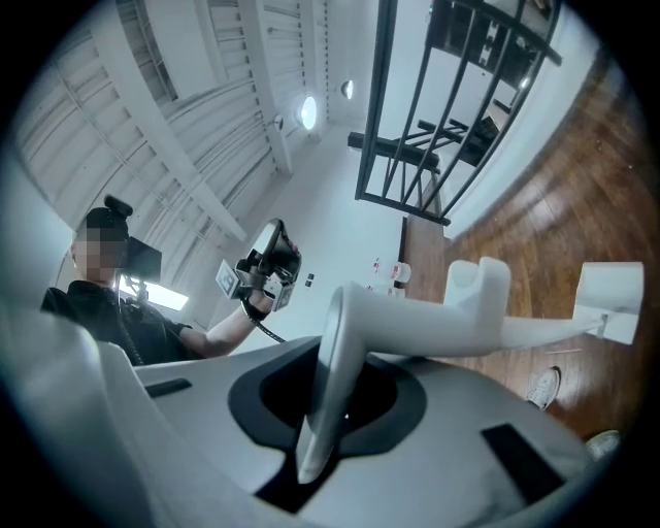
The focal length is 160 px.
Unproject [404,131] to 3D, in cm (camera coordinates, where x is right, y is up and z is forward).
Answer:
(42.2, 73.6, 68.6)

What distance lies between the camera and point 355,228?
2.647m

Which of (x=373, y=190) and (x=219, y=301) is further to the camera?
(x=373, y=190)

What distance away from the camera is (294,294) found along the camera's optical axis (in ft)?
7.391

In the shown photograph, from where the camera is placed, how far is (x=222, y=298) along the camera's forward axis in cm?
213.4

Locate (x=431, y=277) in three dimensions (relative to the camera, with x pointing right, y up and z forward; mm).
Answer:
(1022, -181, 1410)

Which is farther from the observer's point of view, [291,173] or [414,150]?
[291,173]

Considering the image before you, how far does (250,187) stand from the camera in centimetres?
255.1

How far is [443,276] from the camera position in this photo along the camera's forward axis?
1202mm

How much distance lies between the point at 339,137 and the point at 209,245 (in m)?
4.265

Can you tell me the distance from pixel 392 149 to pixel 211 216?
255.2 centimetres

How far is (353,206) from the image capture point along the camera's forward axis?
110.95 inches

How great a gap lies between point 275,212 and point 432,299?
278.5 cm

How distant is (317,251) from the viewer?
2.497 m

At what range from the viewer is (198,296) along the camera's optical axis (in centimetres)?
205.3

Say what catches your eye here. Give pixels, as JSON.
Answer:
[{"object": "white plastic dustpan", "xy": [617, 299]}]

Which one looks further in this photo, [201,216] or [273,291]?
[201,216]

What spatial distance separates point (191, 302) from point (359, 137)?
3.364 metres
